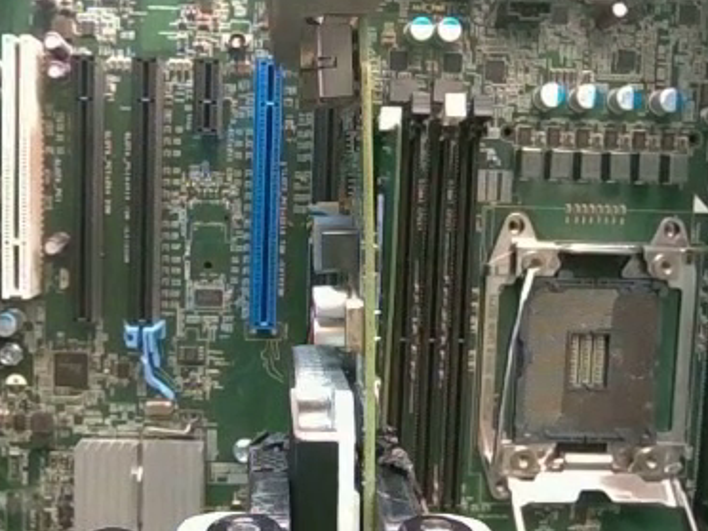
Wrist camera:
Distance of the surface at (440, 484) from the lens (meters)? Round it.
0.27 meters.

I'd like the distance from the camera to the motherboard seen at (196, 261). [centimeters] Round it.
26 centimeters.

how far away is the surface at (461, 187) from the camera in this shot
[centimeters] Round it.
26 centimeters.

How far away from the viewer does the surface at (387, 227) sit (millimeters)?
257 millimeters.

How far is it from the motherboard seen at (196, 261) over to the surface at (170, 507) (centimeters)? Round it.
9 centimeters.

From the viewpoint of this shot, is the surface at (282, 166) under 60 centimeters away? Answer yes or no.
Yes.

